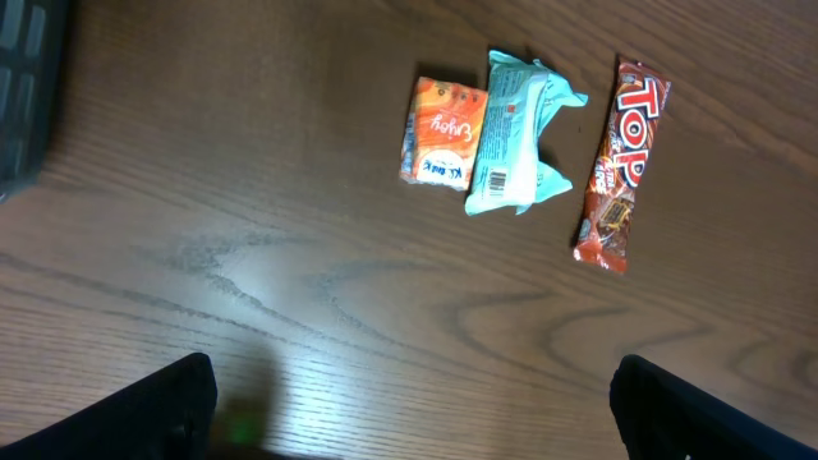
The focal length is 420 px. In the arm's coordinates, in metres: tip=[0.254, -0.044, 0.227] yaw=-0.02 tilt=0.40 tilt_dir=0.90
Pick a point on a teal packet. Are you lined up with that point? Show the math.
Teal packet: pixel (515, 180)
Where the gripper would land: (334, 230)
Offset right in the image ≈ 0.132 m
Offset up in the image ≈ 0.041 m
Image right, in the arm's axes = (cos(yaw), sin(yaw)) = (cos(-0.02), sin(-0.02)) = (1.000, -0.020)
Image up, in the arm's axes = (-sin(yaw), cos(yaw)) = (0.020, 1.000)
Move = offset right × image right + offset up × image up = 0.132 × (1.000, -0.020) + 0.041 × (0.020, 1.000) = (0.133, 0.038) m
Target = tip + move = (0.254, -0.044) + (0.133, 0.038) = (0.387, -0.006) m
Distance to move = √(0.133² + 0.038²) = 0.138 m
Lined up (within 0.02 m)? 0.138 ≥ 0.02, so no
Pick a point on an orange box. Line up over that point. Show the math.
Orange box: pixel (447, 113)
Where the gripper would land: (334, 230)
Offset right in the image ≈ 0.078 m
Offset up in the image ≈ 0.089 m
Image right, in the arm's axes = (cos(yaw), sin(yaw)) = (cos(-0.02), sin(-0.02)) = (1.000, -0.020)
Image up, in the arm's axes = (-sin(yaw), cos(yaw)) = (0.020, 1.000)
Move = offset right × image right + offset up × image up = 0.078 × (1.000, -0.020) + 0.089 × (0.020, 1.000) = (0.080, 0.087) m
Target = tip + move = (0.254, -0.044) + (0.080, 0.087) = (0.334, 0.043) m
Distance to move = √(0.080² + 0.087²) = 0.118 m
Lined up to begin with (within 0.02 m)? 0.118 ≥ 0.02, so no
